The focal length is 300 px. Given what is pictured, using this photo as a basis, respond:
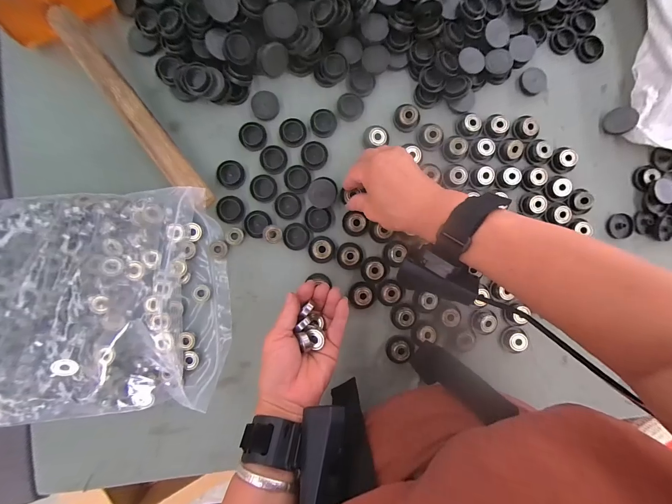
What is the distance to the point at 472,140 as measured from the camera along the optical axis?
1.227ft

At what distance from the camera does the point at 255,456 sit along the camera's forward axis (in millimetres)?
247

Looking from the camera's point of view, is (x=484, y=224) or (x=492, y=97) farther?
(x=492, y=97)

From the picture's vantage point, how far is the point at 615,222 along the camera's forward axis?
0.386 metres

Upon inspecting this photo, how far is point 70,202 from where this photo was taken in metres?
0.313

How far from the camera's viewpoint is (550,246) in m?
0.211

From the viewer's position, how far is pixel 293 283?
14.39 inches

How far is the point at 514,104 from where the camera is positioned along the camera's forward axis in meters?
0.388

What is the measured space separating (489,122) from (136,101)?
40.4cm

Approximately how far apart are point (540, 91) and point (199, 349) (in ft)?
1.730

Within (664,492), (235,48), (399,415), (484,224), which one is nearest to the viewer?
(664,492)

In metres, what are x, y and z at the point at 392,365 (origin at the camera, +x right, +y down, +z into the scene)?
(0.070, 0.139, 0.370)

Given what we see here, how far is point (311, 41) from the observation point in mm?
336

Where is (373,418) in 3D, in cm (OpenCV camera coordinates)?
(3.5, 15.8, 28.7)

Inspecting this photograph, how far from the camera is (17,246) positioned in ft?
1.010

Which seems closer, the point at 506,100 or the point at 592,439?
the point at 592,439

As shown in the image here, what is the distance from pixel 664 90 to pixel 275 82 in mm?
467

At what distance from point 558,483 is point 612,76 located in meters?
0.491

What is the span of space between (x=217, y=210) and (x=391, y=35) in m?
0.290

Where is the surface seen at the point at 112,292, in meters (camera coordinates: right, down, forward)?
(-0.234, 0.043, 0.317)

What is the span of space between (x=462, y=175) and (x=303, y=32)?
0.245m

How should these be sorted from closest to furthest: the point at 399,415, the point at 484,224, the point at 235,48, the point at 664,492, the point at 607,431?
the point at 664,492 < the point at 607,431 < the point at 484,224 < the point at 399,415 < the point at 235,48

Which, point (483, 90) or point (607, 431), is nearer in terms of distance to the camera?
point (607, 431)
